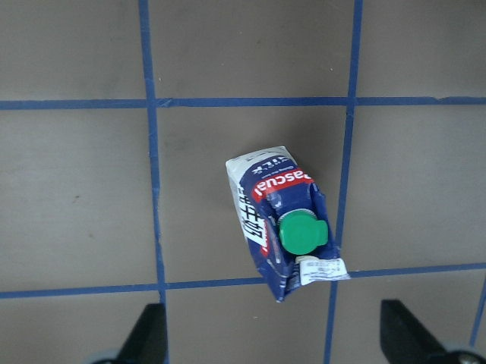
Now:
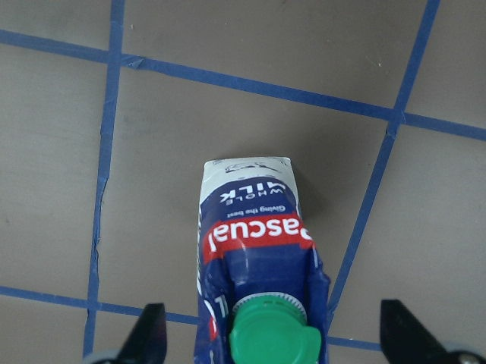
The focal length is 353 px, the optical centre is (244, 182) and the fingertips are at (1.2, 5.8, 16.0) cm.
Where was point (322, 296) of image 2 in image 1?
[323, 205]
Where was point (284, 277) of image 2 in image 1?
[300, 200]
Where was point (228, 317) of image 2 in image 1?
[276, 226]
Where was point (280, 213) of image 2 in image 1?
[291, 169]
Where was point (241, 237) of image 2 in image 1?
[273, 185]
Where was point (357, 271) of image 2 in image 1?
[349, 218]
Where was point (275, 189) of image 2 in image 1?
[284, 159]
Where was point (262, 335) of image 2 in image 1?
[296, 229]
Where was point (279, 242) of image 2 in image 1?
[294, 183]
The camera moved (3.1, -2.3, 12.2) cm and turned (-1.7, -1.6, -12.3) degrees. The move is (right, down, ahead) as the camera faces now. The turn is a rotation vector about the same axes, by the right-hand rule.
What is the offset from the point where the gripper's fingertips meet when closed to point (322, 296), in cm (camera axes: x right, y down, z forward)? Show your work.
In image 1: (323, 205)
Lens distortion: small
Without the rotation = (323, 205) rotated by (1.7, 1.6, 12.3) degrees = (328, 212)
Disparity in y = 212 − 296 = -84 px
Pixels from centre = 212 − 182 = 30 px
Depth = (focal length × move down − pixels from centre × move ahead) / disparity = (353 × (-2.3) − 30 × 12.2) / (-84) = (-811.9 − 366) / (-84) = -1177.9 / (-84) = 14.0 cm
Right of the camera = (x − centre x) × depth / focal length = (322 − 244) × 14.0 / 353 = 3.1 cm
Down from the camera = (y − centre y) × depth / focal length = (296 − 182) × 14.0 / 353 = 4.5 cm
From the fingertips = (right, down, depth) − fingertips = (3.1, 4.5, 14.0) − (1.2, 5.8, 16.0) = (1.9, -1.3, -2.0) cm
If I closed now, would that point be between the fingertips? maybe
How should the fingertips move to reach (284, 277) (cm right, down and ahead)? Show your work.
In image 1: (300, 200)
Lens distortion: small
Without the rotation = (300, 200) rotated by (1.7, 1.6, 12.3) degrees = (306, 202)
Disparity in y = 202 − 277 = -75 px
Pixels from centre = 202 − 182 = 20 px
Depth = (focal length × move down − pixels from centre × move ahead) / disparity = (353 × (-2.3) − 20 × 12.2) / (-75) = (-811.9 − 244) / (-75) = -1055.9 / (-75) = 14.1 cm
Right of the camera = (x − centre x) × depth / focal length = (284 − 244) × 14.1 / 353 = 1.6 cm
Down from the camera = (y − centre y) × depth / focal length = (277 − 182) × 14.1 / 353 = 3.8 cm
From the fingertips = (right, down, depth) − fingertips = (1.6, 3.8, 14.1) − (1.2, 5.8, 16.0) = (0.4, -2.0, -1.9) cm
If I closed now, would that point be between the fingertips? no
